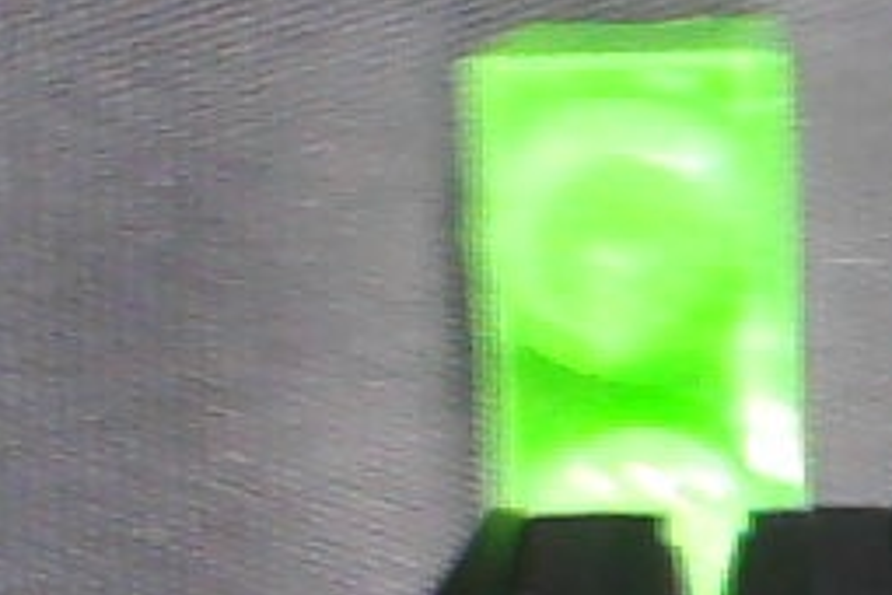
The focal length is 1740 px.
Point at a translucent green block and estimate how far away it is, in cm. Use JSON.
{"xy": [631, 148], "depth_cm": 17.9}
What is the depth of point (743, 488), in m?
0.184
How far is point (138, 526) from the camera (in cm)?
20.9
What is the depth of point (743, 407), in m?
0.183
